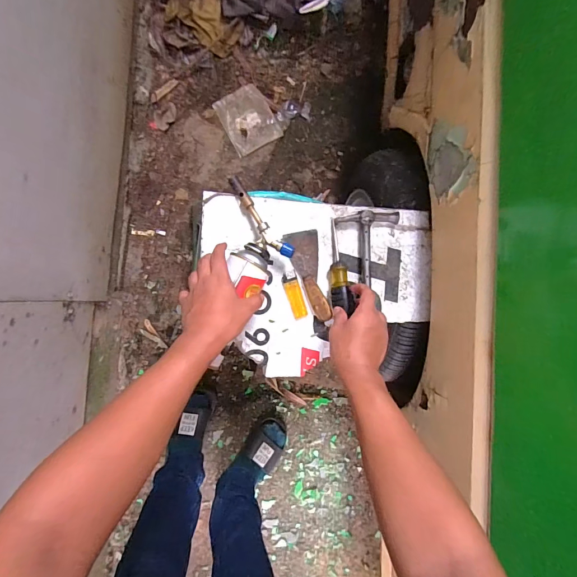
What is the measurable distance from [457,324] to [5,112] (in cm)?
63.4

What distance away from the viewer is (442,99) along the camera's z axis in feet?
1.701

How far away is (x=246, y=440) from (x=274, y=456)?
0.094m

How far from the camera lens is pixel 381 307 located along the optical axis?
0.603 meters

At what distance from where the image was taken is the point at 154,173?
0.971 meters

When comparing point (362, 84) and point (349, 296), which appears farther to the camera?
point (362, 84)

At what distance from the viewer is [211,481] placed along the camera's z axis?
1.019 m

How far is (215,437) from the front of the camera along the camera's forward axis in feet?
3.383

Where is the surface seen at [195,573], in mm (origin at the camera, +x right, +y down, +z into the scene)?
(-261, 808, 1008)

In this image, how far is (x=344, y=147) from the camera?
107.6cm

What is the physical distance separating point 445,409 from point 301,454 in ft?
2.191

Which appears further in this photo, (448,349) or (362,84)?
(362,84)

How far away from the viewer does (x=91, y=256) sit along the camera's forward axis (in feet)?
2.385

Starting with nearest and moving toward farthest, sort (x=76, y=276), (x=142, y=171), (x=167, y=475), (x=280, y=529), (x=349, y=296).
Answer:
(x=349, y=296), (x=76, y=276), (x=167, y=475), (x=142, y=171), (x=280, y=529)

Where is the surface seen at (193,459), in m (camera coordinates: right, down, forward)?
(-0.243, 0.440, 0.924)

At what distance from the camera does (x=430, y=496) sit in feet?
1.080

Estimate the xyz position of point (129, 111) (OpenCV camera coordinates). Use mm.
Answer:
(-398, -445, 922)

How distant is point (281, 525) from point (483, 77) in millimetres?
1173

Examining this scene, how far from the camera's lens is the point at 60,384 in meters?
0.641

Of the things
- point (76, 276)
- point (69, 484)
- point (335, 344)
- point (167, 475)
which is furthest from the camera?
point (167, 475)

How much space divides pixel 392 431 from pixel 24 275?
542 millimetres

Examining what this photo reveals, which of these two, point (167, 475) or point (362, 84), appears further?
point (362, 84)

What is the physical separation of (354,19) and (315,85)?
0.184 m
